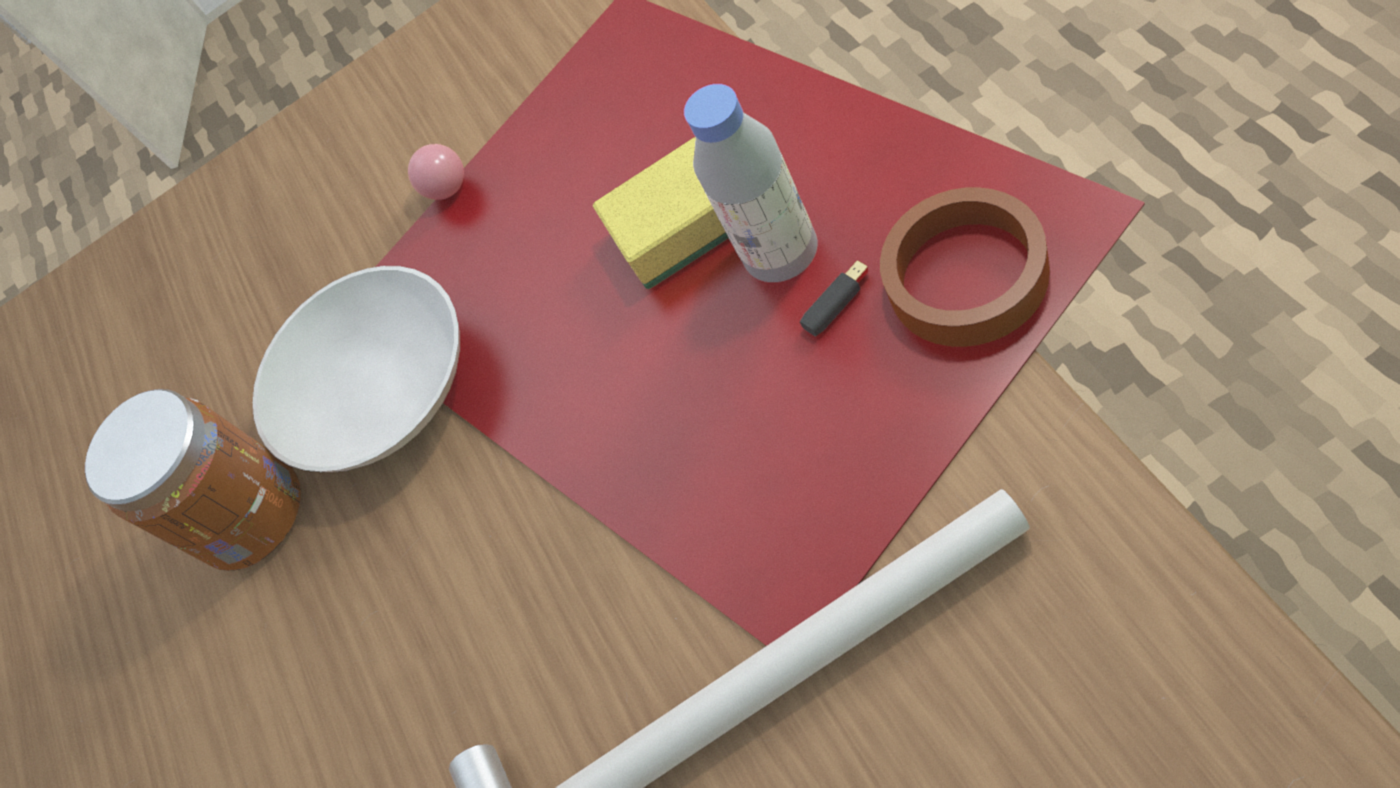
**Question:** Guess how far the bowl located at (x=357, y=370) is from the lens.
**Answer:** 33.8 in

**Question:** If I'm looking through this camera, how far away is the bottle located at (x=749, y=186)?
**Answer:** 27.6 in

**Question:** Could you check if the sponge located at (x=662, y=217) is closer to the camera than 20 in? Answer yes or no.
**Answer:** No

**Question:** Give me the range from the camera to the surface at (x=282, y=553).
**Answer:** 32.0 in

